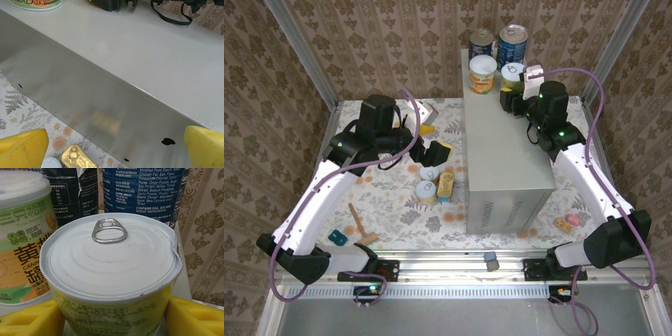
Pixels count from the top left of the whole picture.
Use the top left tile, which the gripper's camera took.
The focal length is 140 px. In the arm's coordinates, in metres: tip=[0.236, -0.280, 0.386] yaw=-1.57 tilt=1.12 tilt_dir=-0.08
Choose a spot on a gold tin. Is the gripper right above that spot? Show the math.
Gold tin: pixel (78, 159)
Going straight down, the gripper lands at: (111, 142)
Offset right in the picture ≈ -0.042 m
Offset up in the picture ≈ 0.032 m, ignoring height (the point only appears below the landing spot because of the viewpoint)
Picture right, in the arm's axes = (cos(yaw), sin(yaw)) = (cos(-1.57), sin(-1.57)) = (0.001, -1.000)
Picture up, in the arm's axes = (-sin(yaw), cos(yaw)) = (1.000, 0.001)
Move = offset right · picture right + offset up · picture up = -0.042 · (0.001, -1.000) + 0.032 · (1.000, 0.001) = (0.032, 0.042) m
Target = tip + move = (0.236, -0.280) + (0.032, 0.042) = (0.268, -0.238) m
Distance to move = √(0.032² + 0.042²) = 0.053 m
Lined up (within 0.02 m)? 0.053 ≥ 0.02, so no
